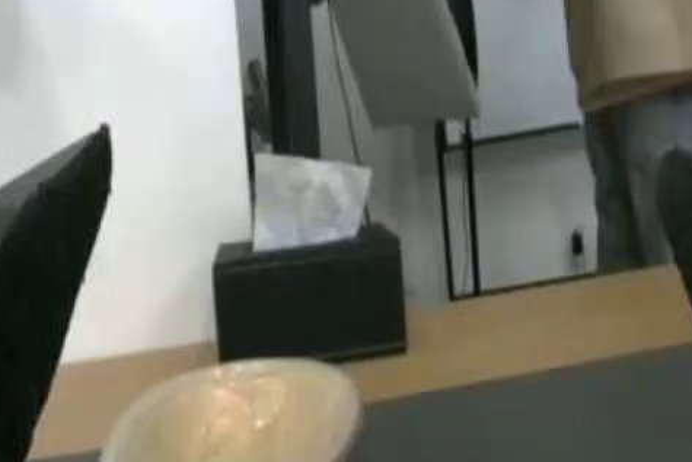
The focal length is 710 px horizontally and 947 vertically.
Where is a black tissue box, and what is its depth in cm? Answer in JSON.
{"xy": [325, 299], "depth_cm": 74.0}
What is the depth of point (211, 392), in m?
0.502
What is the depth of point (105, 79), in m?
0.877
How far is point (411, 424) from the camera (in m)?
0.582
